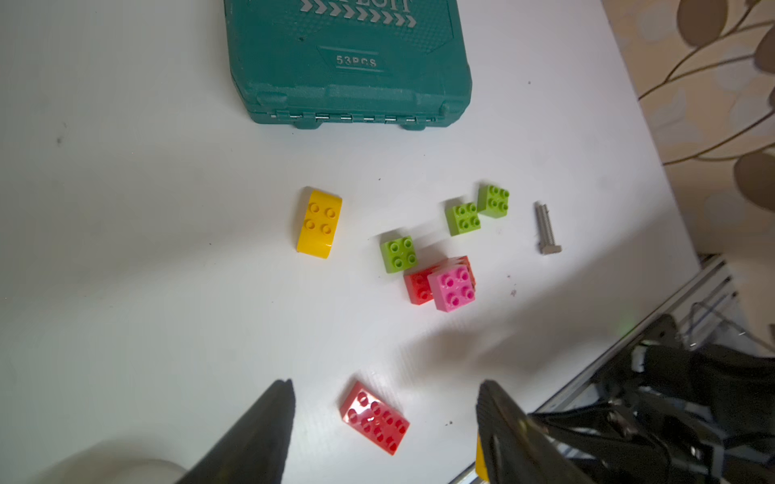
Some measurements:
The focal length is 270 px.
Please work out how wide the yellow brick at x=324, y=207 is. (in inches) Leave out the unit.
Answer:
1.2
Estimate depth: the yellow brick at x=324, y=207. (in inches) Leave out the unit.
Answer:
10.5
